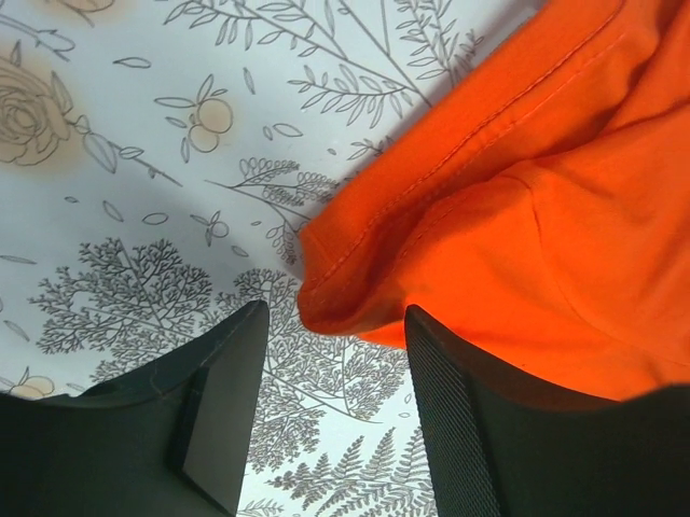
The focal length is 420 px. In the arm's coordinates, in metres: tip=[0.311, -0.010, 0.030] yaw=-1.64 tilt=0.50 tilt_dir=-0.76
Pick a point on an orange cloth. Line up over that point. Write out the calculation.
Orange cloth: at (525, 215)
Going straight down, the gripper lands at: (332, 313)
Gap right in the picture: about 0.065 m
Gap up in the picture: about 0.033 m
Picture right, in the arm's axes = (cos(yaw), sin(yaw)) = (cos(-1.64), sin(-1.64)) = (-0.069, -0.998)
Picture up, in the arm's axes = (-sin(yaw), cos(yaw)) = (0.998, -0.069)
Move = gap right * picture right + gap up * picture up = 0.065 * (-0.069, -0.998) + 0.033 * (0.998, -0.069) = (0.028, -0.067) m
Goal = tip + move = (0.311, -0.010) + (0.028, -0.067) = (0.339, -0.077) m
Distance to move = sqrt(0.028^2 + (-0.067)^2) = 0.073 m
Lined up before the move (within 0.02 m)? 0.073 >= 0.02, so no
